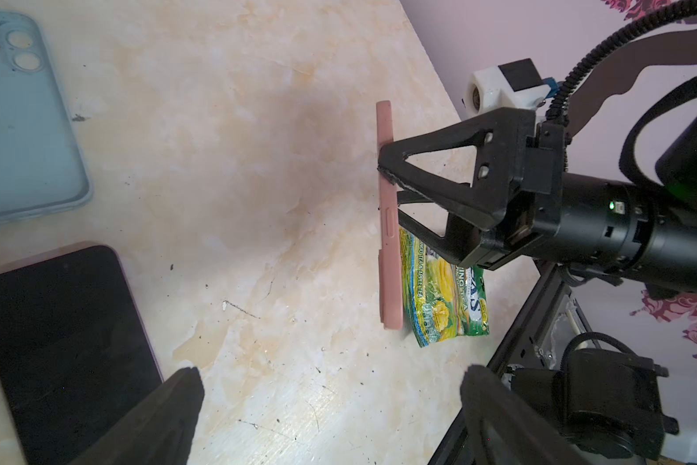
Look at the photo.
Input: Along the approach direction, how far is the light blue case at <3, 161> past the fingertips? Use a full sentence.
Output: In the gripper's forward direction, the gap from the tips to the light blue case at <3, 161> measures 13.7 cm.
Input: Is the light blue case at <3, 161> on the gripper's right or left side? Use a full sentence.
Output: The lateral correction needed for the light blue case at <3, 161> is to the left.
